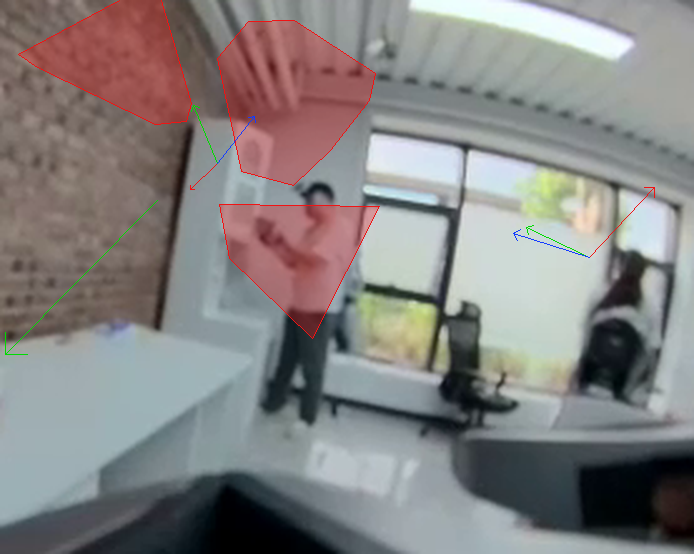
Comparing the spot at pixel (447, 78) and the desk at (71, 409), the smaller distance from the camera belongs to the desk at (71, 409).
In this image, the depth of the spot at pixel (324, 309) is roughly 2.45 metres.
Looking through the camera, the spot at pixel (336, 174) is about 3.33 metres away.
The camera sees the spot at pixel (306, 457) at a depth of 2.15 metres.
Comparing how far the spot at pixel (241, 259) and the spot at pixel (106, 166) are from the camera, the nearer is the spot at pixel (106, 166).
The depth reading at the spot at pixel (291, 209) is 3.27 metres.
